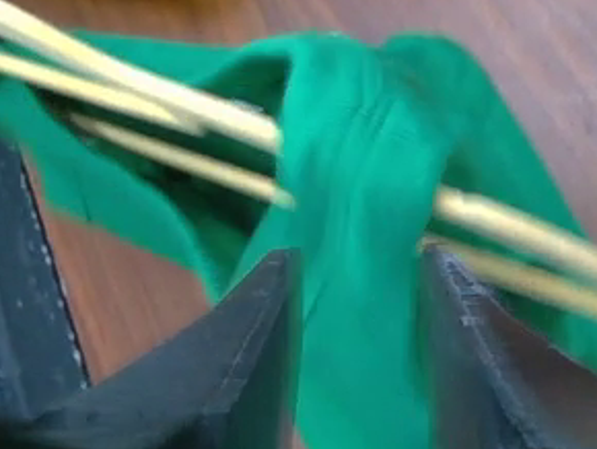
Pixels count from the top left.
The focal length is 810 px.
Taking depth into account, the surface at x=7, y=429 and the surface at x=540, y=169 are thirty-eight centimetres apart.
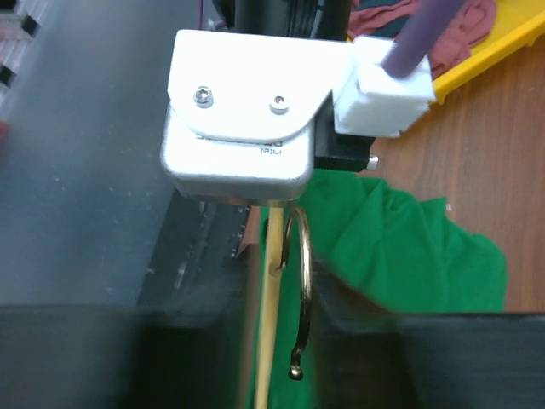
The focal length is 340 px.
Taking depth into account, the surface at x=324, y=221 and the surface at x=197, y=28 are thirty-nine centimetres apart.
